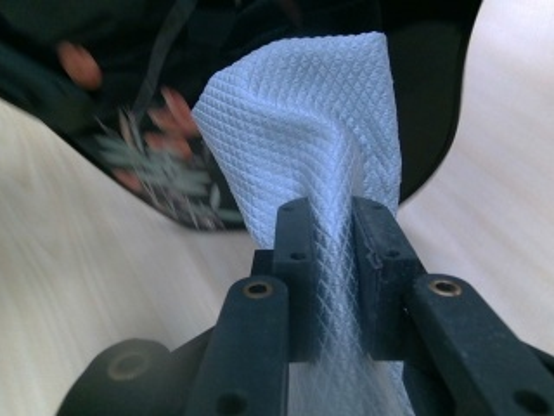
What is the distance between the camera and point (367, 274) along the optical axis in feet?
0.265

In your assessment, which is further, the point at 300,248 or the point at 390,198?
the point at 390,198

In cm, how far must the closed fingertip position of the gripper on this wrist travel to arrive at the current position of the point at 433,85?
8.0

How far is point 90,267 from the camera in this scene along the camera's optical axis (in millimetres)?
239

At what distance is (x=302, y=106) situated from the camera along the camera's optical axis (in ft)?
0.356

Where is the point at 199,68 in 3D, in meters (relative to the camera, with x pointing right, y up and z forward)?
(-0.030, 0.054, 0.148)

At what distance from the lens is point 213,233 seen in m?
0.238

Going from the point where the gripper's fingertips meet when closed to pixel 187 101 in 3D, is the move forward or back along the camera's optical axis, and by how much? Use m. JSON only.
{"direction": "forward", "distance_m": 0.049}

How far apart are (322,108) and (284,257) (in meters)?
0.052

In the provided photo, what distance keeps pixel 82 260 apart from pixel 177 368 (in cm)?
21.0

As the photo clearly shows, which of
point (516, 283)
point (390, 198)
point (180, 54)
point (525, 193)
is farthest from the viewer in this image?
point (525, 193)

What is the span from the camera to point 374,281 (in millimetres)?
76

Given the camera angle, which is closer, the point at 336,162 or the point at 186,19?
the point at 336,162

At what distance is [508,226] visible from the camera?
211mm

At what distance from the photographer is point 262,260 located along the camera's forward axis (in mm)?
86

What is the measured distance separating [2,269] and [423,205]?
0.885 feet

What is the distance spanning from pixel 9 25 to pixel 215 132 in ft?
0.300

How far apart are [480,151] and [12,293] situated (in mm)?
309

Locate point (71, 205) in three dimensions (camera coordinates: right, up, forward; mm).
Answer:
(-142, 2, 267)

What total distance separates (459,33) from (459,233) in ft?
0.399

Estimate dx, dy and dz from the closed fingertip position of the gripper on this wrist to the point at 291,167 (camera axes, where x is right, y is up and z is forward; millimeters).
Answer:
(-10, 21, 1)

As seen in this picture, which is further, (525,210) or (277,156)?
(525,210)

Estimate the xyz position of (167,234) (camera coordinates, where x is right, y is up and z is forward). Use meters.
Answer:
(-0.070, -0.017, 0.243)

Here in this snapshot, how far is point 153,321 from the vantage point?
8.47 inches

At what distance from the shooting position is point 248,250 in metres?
0.228

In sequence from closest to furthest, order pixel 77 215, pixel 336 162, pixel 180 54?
pixel 336 162 < pixel 180 54 < pixel 77 215

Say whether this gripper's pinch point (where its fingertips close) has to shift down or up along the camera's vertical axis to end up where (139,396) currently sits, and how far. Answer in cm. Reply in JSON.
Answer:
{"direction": "down", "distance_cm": 1.7}
